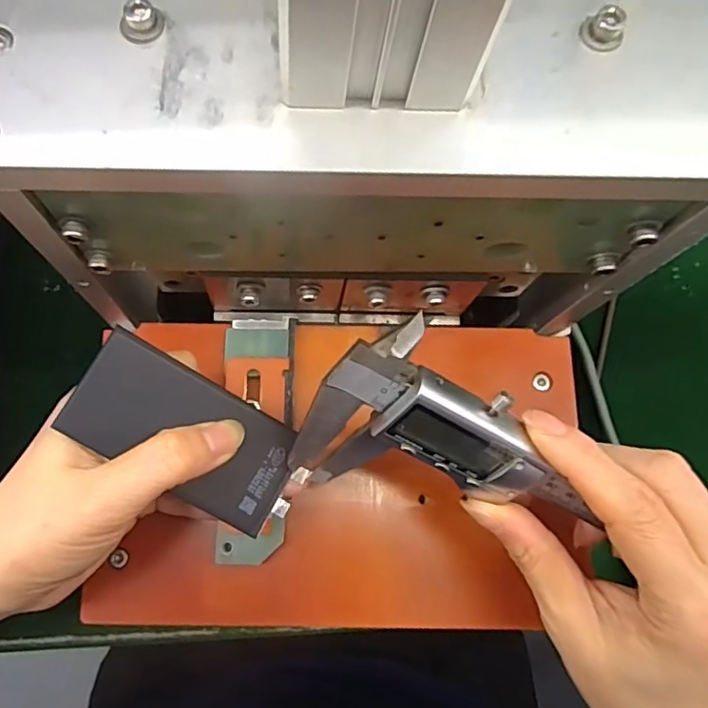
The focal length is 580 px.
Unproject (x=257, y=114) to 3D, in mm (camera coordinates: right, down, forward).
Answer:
(-28, -66, 160)

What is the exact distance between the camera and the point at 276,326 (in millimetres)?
275

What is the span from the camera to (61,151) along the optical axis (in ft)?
0.496

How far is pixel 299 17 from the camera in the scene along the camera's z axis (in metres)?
0.134

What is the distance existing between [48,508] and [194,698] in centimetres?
34.1

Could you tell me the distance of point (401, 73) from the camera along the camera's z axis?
0.154 m

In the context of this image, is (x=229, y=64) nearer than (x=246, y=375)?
Yes

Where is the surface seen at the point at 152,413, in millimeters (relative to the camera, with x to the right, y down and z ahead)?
(-77, 23, 209)

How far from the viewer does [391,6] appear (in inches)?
5.25

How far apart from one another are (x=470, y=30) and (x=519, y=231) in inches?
3.20

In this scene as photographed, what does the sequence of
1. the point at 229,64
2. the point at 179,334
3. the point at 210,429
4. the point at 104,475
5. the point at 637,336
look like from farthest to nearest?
the point at 637,336 > the point at 179,334 > the point at 210,429 > the point at 104,475 > the point at 229,64

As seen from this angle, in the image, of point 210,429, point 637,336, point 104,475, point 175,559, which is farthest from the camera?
point 637,336

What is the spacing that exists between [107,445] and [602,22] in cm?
20.6

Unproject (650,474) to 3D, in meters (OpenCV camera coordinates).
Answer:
(0.096, 0.041, 0.200)

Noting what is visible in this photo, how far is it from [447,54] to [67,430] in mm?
168

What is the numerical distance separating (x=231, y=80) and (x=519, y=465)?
15.1 cm

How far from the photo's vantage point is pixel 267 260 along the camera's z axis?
0.219 m

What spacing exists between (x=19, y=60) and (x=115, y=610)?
0.712ft

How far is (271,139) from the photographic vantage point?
159mm

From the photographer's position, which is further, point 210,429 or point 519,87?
point 210,429

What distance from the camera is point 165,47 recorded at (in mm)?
162

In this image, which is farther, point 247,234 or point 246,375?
point 246,375

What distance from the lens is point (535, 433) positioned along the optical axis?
7.84 inches
